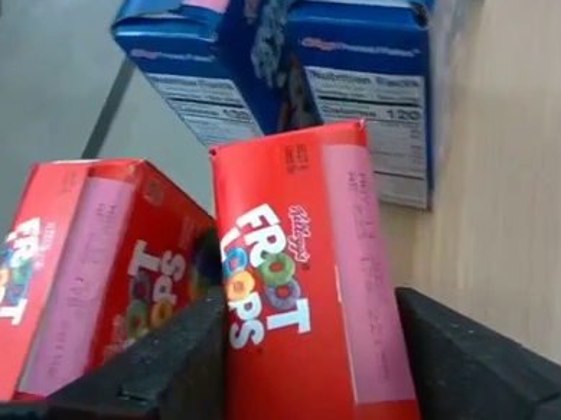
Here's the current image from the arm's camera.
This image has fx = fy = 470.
Would the horizontal pixel coordinate of the centre be larger than that of the blue cereal box @ (375,18)? Answer in JSON.
=> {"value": "no"}
After flipping this image so top swaps with bottom, is the blue cereal box @ (375,18) on the right or left? Answer in JSON.
=> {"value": "right"}
